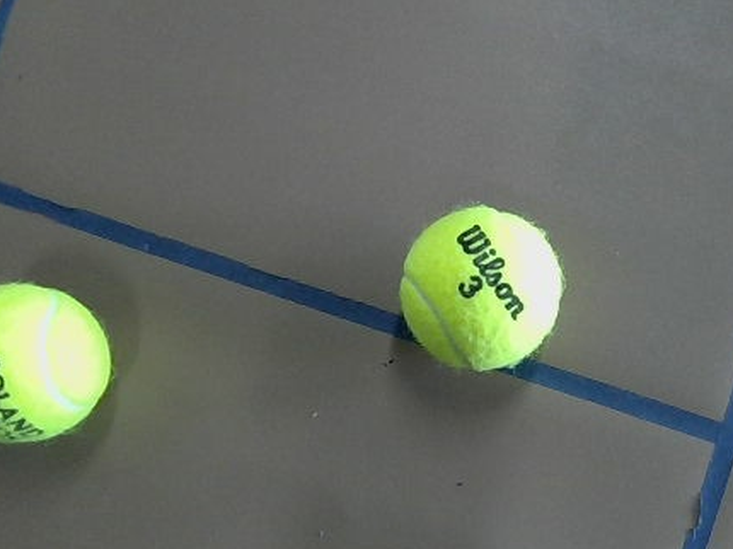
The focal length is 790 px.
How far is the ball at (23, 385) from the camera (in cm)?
32.8
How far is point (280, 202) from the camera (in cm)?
37.9
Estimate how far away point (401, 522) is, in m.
0.36
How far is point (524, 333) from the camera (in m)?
0.31
